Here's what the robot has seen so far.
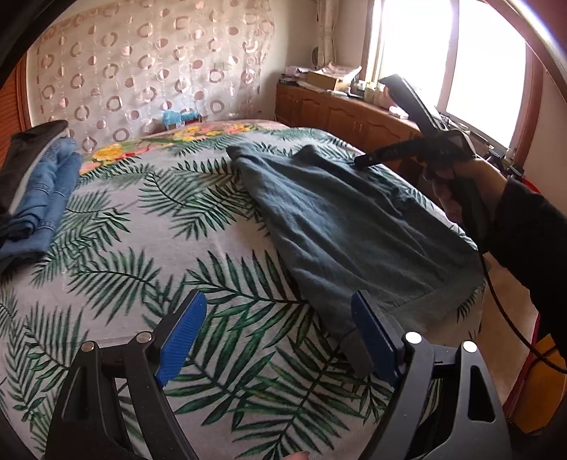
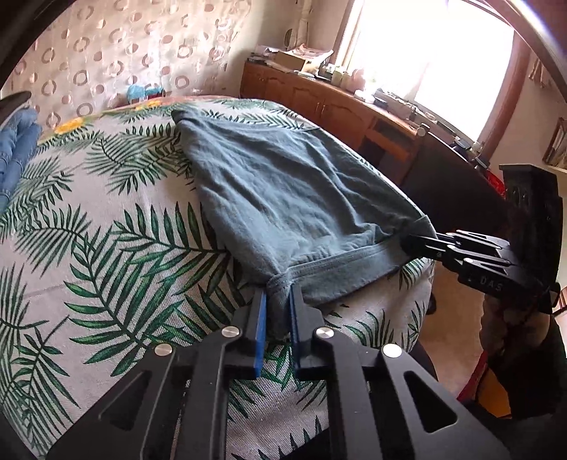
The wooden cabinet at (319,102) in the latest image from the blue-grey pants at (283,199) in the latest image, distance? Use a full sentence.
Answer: The estimated distance from the blue-grey pants at (283,199) in the latest image to the wooden cabinet at (319,102) in the latest image is 1.439 m.
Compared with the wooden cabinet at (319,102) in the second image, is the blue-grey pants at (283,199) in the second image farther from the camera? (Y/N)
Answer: N.
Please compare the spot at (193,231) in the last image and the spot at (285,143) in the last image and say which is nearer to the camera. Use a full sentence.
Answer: Between the spot at (193,231) in the last image and the spot at (285,143) in the last image, the one closer to the camera is the spot at (193,231) in the last image.
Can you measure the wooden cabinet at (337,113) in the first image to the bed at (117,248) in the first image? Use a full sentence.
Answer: The actual distance between the wooden cabinet at (337,113) in the first image and the bed at (117,248) in the first image is close to 1.648 m.
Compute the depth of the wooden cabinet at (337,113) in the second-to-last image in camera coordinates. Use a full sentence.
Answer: The distance from the camera to the wooden cabinet at (337,113) in the second-to-last image comes out to 1.397 m.
